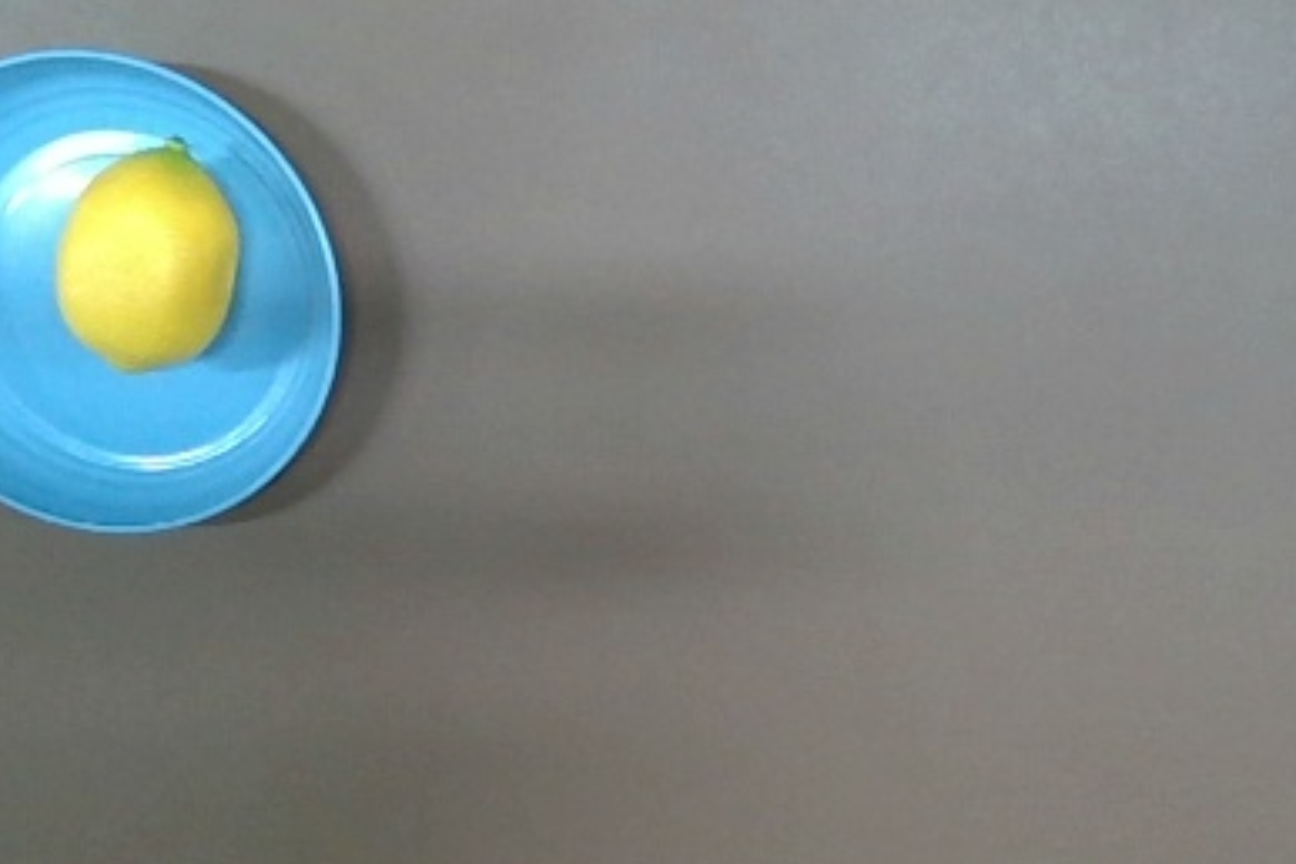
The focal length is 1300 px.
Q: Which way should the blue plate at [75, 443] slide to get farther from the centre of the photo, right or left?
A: left
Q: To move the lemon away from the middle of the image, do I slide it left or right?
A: left
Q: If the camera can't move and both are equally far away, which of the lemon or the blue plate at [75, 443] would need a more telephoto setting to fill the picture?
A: the lemon
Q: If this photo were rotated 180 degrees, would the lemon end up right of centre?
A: yes
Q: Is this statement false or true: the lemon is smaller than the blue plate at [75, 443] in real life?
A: true
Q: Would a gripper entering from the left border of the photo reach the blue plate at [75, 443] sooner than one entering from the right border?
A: yes
